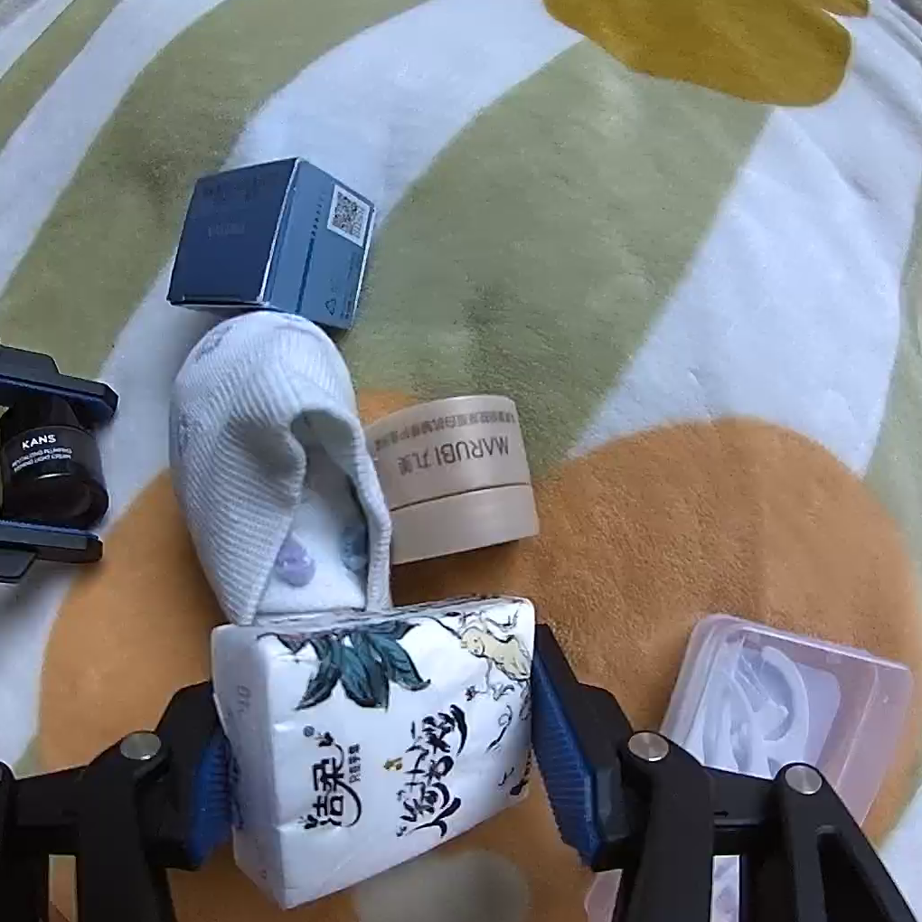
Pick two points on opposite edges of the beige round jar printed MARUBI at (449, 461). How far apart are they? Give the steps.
Physical size ≈ 3.2 cm
Edges: (437, 400), (467, 551)
Size in pixels = √((467 − 437)² + (551 − 400)²) = 154 px
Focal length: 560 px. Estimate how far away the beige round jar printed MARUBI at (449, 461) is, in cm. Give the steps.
Distance = focal length × physical size ÷ size in pixels = 560 × 3.2 ÷ 154 = 11.6 cm
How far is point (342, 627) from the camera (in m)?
0.085
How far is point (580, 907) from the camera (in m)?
0.109
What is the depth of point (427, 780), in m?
0.089
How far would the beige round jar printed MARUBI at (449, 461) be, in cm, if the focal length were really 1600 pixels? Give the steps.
Distance = focal length × physical size ÷ size in pixels = 1600 × 3.2 ÷ 154 = 33.2 cm
